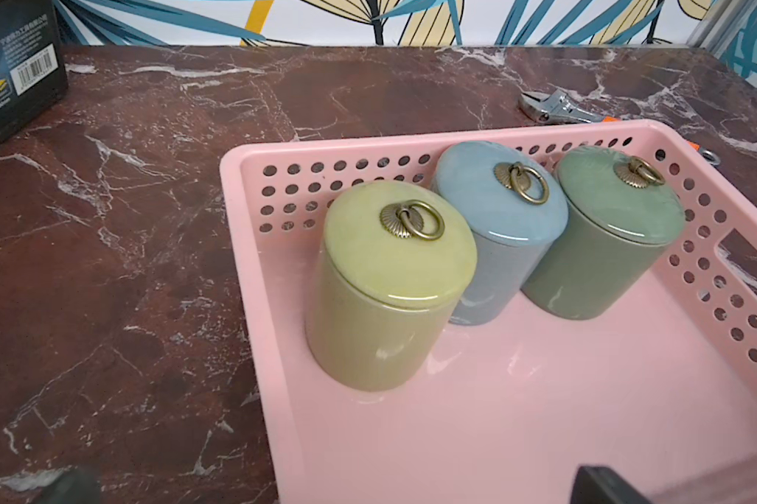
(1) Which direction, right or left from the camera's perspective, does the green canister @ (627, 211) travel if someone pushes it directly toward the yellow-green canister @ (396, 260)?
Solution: left
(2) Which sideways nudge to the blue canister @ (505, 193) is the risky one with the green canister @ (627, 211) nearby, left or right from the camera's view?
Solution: right
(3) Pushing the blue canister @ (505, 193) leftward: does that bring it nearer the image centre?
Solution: yes
